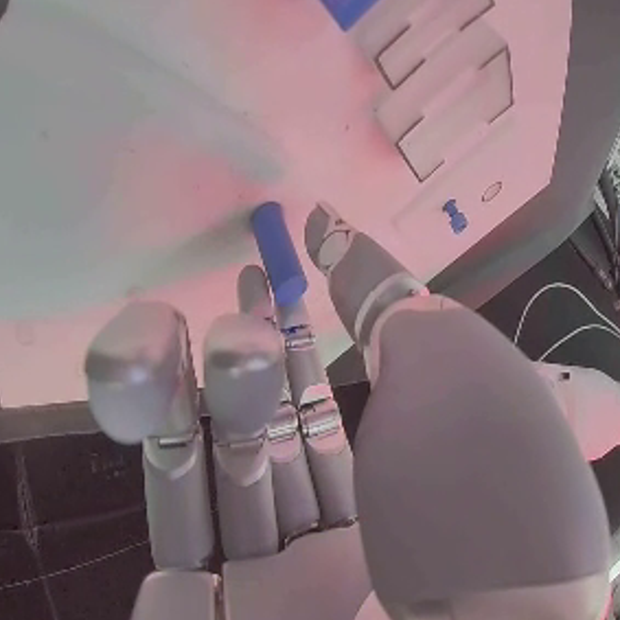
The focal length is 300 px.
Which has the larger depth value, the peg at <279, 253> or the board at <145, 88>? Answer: Between the peg at <279, 253> and the board at <145, 88>, the one lying at greater depth is the peg.
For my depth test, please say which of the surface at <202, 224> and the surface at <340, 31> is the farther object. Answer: Comparing how far the surface at <202, 224> and the surface at <340, 31> are from the camera, the farther is the surface at <202, 224>.
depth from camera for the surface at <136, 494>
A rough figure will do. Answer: Looking through the camera, the surface at <136, 494> is about 0.65 m away.
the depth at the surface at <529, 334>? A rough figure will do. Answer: The distance between the camera and the surface at <529, 334> comes out to 0.61 m.
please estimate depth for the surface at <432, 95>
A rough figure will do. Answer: The surface at <432, 95> has a depth from the camera of 0.12 m.
